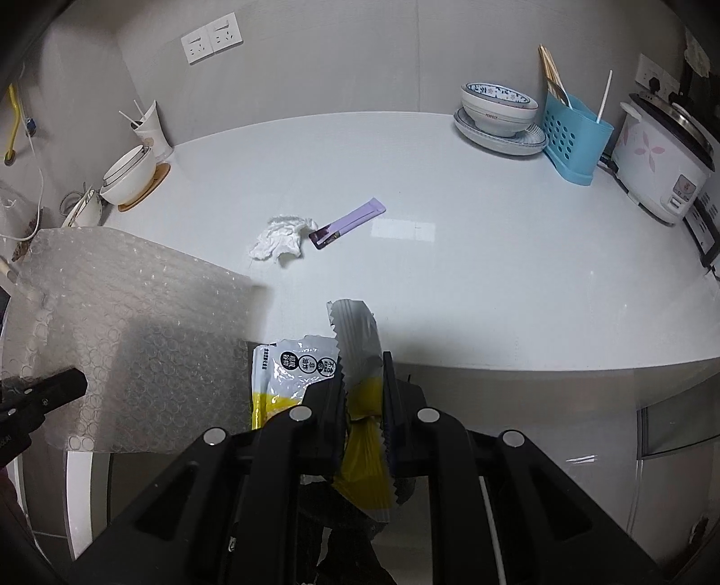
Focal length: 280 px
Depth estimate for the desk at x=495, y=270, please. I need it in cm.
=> 28.8
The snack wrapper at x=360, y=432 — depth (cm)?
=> 9.9
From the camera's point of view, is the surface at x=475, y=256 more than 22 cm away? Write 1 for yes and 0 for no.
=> 1
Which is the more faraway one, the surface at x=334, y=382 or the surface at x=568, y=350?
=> surface at x=568, y=350
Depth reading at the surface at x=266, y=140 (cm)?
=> 51.2
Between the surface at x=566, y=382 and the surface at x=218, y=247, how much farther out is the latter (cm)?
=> 13.1
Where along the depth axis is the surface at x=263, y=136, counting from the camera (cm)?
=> 52.8
